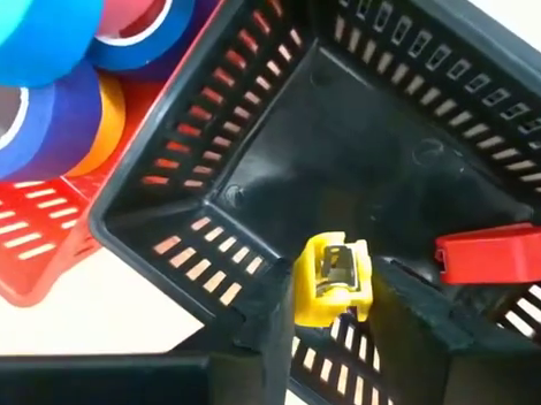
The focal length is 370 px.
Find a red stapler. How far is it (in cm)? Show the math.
Position in the image: (495, 256)
Edges: (492, 228), (497, 283)
Size in pixels = √((497 - 492)² + (283 - 228)²) = 55 px
Actual size ≈ 2.1 cm
Distance from the camera = focal length · actual size / size in pixels = 370 · 2.1 / 55 = 14.1 cm
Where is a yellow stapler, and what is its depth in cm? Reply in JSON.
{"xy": [332, 276], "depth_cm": 9.7}
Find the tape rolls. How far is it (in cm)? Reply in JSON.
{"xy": [12, 69], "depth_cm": 10.7}
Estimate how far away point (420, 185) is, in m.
0.152
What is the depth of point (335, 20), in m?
0.131
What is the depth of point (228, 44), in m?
0.111
